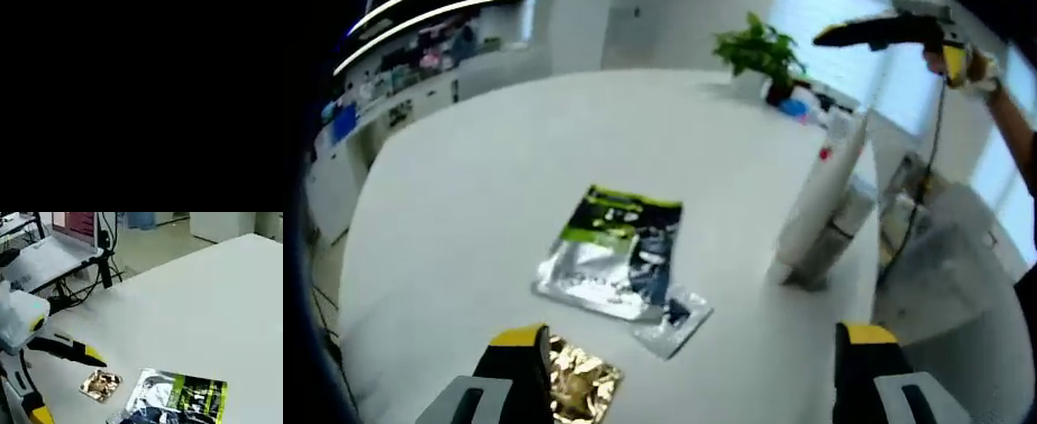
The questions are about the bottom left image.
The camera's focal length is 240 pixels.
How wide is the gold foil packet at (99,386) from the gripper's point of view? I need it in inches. roughly 2.6 in
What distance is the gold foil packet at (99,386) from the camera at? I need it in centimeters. Roughly 42.6 cm.
